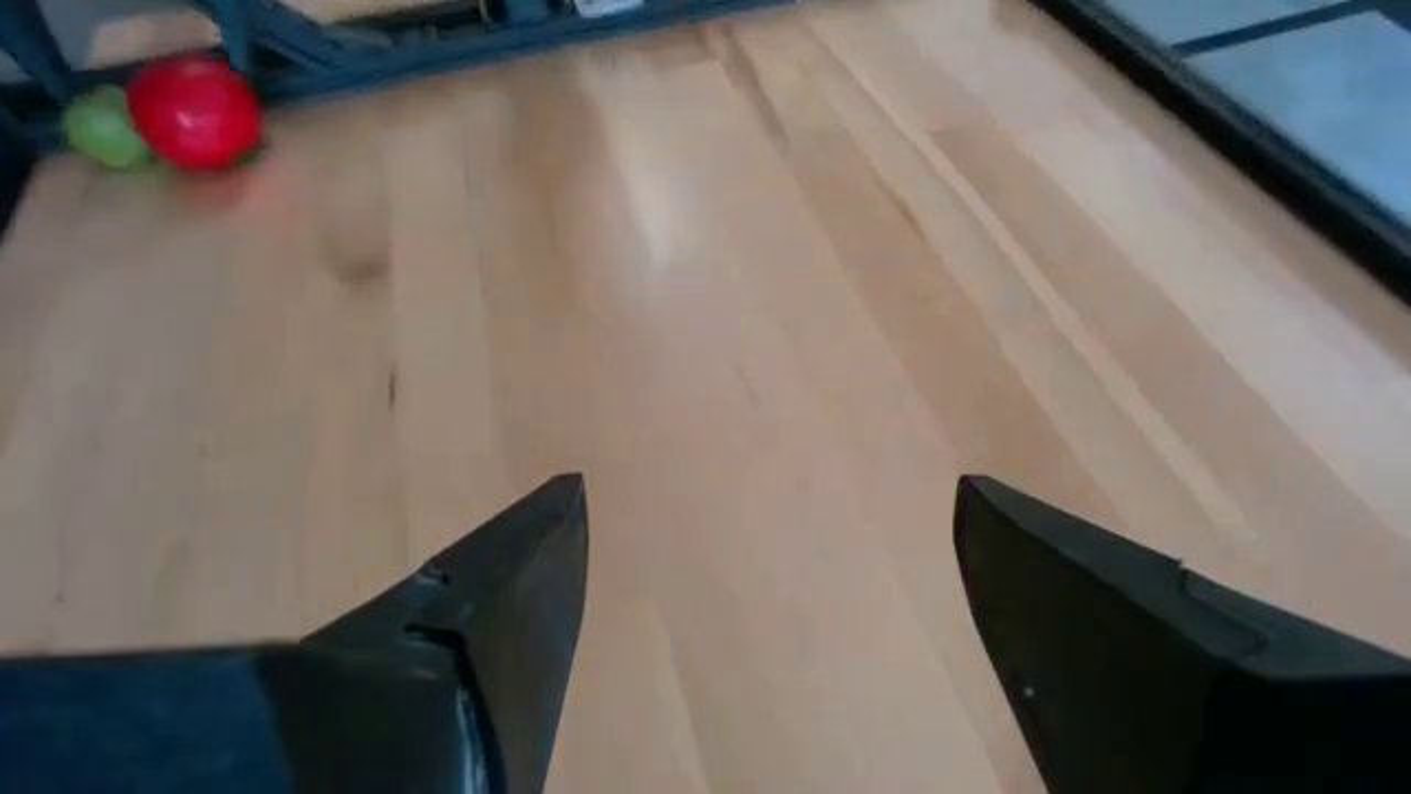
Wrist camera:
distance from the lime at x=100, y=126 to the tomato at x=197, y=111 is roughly 7 cm
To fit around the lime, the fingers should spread 4 cm.
